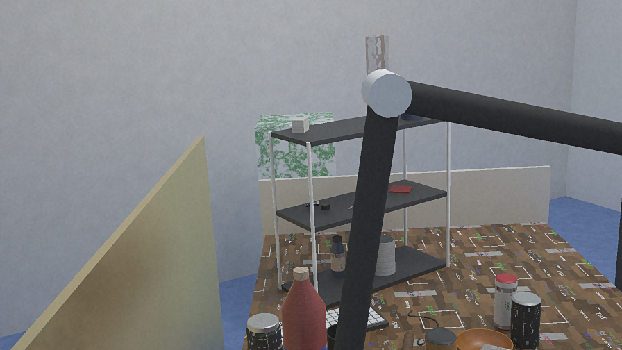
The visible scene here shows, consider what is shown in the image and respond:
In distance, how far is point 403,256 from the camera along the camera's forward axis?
200.0 centimetres

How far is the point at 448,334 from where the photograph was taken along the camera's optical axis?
1.31 meters

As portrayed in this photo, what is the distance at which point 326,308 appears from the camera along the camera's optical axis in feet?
5.58

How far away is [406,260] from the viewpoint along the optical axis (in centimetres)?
197.2

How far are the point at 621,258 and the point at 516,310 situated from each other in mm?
1170

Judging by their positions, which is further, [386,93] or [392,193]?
[392,193]

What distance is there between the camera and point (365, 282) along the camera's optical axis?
872 millimetres

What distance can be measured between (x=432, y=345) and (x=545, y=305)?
533mm

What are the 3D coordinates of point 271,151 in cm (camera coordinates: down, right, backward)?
(-6.5, -10.9, -173.3)

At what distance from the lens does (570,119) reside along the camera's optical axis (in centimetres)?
82.7

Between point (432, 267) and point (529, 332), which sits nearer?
point (529, 332)

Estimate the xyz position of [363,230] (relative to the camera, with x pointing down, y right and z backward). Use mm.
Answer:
(76, 72, -853)

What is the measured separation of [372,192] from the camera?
83.8 centimetres

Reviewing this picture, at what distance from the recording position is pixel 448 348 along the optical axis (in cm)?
128.1

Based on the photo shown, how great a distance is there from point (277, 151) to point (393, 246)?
3.656ft

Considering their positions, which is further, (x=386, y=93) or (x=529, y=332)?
(x=529, y=332)

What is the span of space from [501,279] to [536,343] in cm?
16.6
